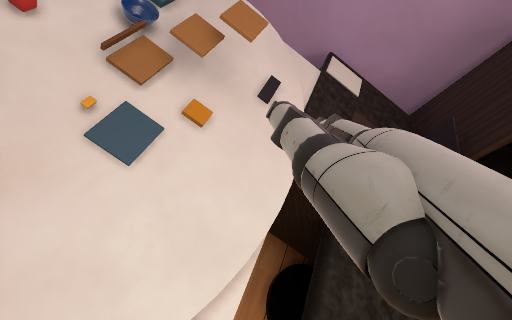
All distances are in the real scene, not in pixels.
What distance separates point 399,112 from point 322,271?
1.100 metres

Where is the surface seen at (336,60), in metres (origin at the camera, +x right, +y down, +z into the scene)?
(0.451, -0.557, 1.754)

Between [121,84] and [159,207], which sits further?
[121,84]

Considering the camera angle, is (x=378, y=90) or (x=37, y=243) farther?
(x=378, y=90)

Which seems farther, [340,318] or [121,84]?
[340,318]

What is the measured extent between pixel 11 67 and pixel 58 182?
0.324 metres

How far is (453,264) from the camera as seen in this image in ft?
0.263

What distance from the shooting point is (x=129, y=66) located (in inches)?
35.95

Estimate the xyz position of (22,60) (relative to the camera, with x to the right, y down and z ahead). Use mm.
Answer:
(-575, -245, 772)

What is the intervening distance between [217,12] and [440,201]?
1.423 m

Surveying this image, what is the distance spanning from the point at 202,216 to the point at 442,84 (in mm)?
1650

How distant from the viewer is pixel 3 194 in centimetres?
60.7

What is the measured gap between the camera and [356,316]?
1188 millimetres

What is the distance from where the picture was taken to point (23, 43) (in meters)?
0.798

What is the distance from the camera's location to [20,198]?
0.618 meters

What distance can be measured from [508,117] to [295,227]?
1.014m

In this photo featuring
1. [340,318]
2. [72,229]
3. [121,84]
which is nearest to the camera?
[72,229]

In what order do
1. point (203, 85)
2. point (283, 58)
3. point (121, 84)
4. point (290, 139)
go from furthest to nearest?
point (283, 58) > point (203, 85) > point (121, 84) > point (290, 139)

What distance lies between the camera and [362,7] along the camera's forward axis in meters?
1.671

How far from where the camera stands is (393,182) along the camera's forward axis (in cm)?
10.7

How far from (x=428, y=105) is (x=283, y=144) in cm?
192.3

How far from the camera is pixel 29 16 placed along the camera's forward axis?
2.787ft

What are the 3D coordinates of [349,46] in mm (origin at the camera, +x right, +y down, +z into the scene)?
(543, -660, 1822)
